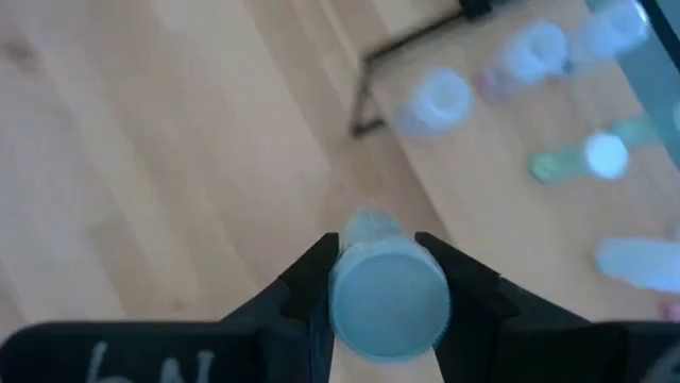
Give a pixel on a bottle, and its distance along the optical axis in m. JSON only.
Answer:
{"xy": [388, 298], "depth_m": 0.076}

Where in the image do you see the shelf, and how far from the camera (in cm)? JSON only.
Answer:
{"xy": [494, 144], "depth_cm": 27.0}

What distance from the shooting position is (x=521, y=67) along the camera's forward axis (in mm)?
220

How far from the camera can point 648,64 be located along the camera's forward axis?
140.1 cm

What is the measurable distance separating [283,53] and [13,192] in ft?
1.126

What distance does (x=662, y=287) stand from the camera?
0.717 ft

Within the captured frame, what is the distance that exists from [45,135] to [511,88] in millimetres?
482

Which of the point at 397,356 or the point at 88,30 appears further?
the point at 88,30

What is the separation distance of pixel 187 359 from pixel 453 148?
0.260 meters

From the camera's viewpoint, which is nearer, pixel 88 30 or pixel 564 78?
pixel 564 78

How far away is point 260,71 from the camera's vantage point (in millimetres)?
408

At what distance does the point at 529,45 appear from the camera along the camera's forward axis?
0.705ft

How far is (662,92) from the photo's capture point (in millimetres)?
1398

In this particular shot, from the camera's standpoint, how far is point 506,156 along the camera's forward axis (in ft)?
0.886

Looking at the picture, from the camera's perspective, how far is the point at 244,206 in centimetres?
39.8

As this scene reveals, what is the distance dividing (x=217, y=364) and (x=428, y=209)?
39.6cm

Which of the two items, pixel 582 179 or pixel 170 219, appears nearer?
pixel 582 179

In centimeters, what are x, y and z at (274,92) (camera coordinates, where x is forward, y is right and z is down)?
(40.8, -7.6, -11.5)

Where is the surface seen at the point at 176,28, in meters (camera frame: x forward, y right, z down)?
(0.404, -0.193, -0.191)
